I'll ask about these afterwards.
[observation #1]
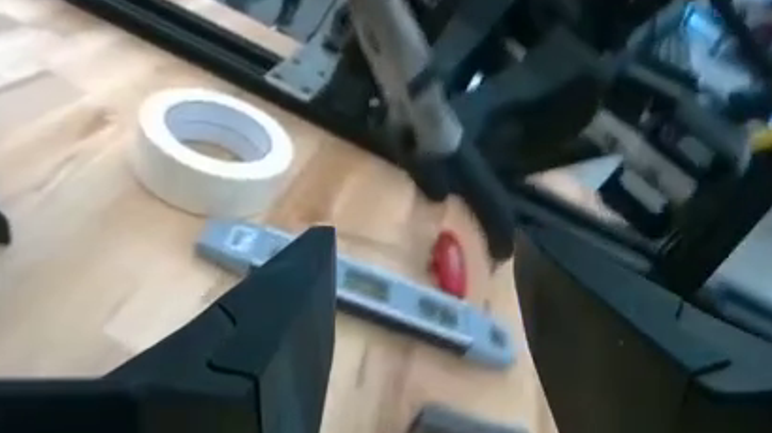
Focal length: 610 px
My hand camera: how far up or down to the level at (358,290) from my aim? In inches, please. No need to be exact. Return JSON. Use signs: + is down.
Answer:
{"down_in": 7}
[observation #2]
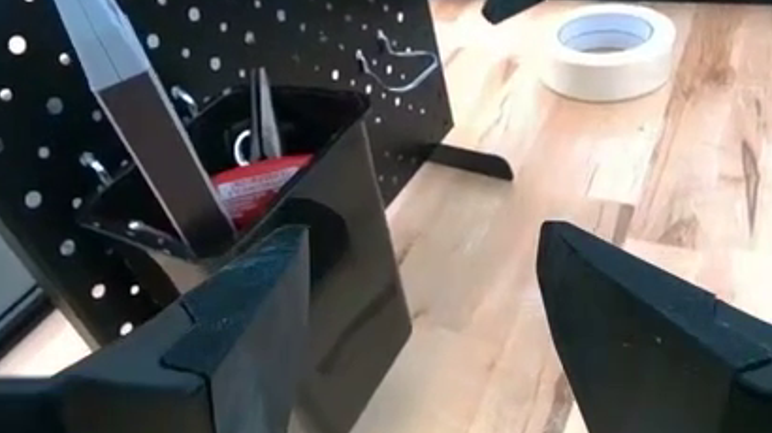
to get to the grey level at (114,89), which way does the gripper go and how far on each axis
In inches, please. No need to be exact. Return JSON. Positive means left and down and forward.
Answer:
{"left_in": 3, "down_in": -1, "forward_in": 2}
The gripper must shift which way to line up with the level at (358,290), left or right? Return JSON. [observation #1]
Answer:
{"value": "left"}
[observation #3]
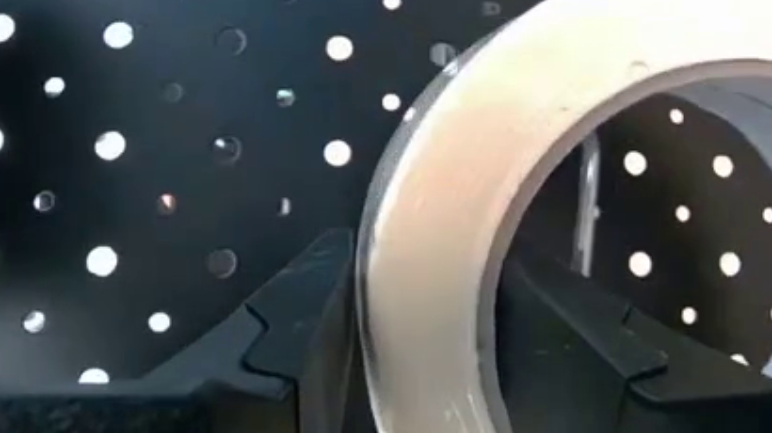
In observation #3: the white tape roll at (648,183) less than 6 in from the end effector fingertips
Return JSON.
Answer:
{"value": true}
